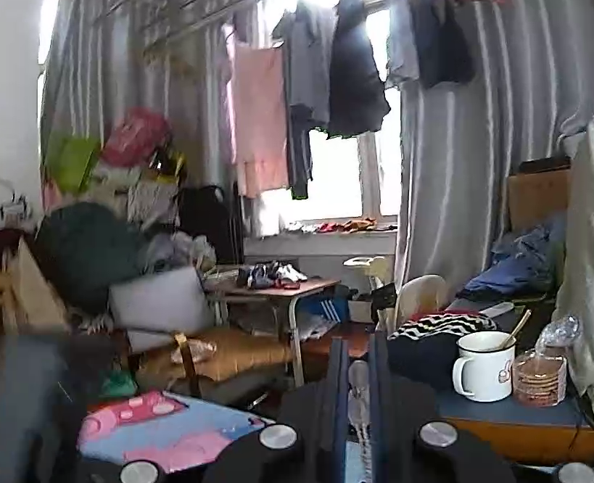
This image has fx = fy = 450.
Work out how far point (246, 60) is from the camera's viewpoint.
6.3ft

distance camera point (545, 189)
4.3ft

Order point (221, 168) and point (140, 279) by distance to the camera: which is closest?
point (140, 279)

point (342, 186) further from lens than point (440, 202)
yes

